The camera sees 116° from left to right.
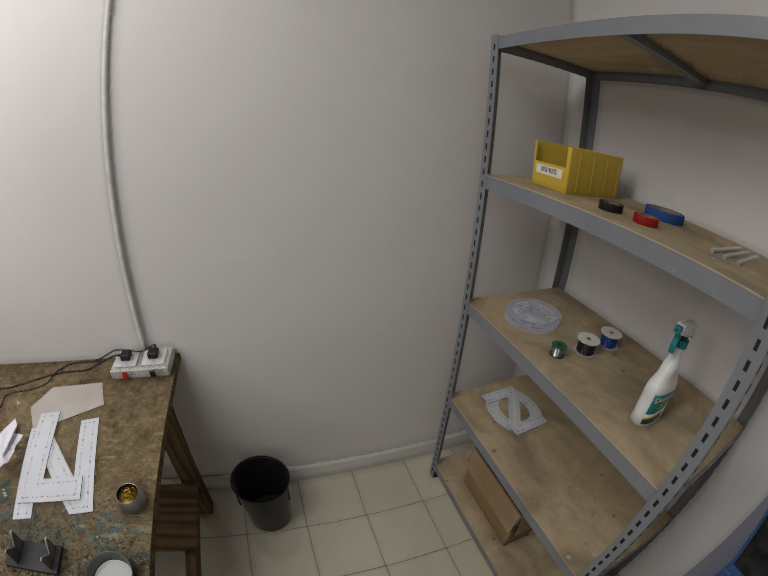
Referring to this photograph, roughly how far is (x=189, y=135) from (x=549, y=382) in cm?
116.0

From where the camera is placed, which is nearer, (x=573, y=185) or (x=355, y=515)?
(x=573, y=185)

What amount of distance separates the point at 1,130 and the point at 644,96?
1.975 meters

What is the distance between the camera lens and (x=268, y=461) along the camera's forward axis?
55.15 inches

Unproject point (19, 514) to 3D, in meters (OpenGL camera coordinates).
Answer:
(-0.856, -0.532, -0.475)

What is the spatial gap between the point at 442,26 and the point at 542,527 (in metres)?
1.531

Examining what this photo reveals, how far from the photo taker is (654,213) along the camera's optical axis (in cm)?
75.2

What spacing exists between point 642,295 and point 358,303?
3.129ft

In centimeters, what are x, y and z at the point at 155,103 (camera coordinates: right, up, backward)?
(-62.6, 50.5, -82.3)

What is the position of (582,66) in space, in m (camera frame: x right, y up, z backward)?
(0.672, 0.750, -1.011)

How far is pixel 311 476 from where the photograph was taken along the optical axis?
5.247 feet

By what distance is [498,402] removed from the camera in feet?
4.592

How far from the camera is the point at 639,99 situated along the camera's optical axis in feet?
2.955

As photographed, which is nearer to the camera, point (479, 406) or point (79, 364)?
point (79, 364)

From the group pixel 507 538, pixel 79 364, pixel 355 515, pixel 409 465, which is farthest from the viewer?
pixel 409 465

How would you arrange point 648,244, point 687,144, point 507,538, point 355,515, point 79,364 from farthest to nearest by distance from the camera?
1. point 355,515
2. point 507,538
3. point 79,364
4. point 687,144
5. point 648,244

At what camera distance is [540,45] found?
87.1 cm

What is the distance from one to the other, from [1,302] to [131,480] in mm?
857

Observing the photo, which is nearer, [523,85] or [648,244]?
[648,244]

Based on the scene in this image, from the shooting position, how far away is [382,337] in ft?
4.563

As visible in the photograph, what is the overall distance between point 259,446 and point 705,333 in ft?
5.440

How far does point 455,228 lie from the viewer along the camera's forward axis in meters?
1.290

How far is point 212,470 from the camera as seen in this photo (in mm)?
1427
